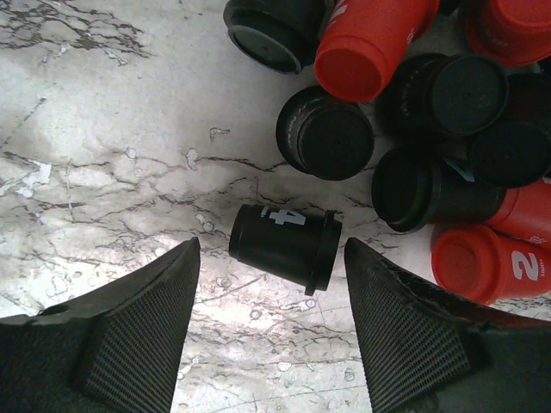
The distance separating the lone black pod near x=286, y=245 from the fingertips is 0.017 meters.
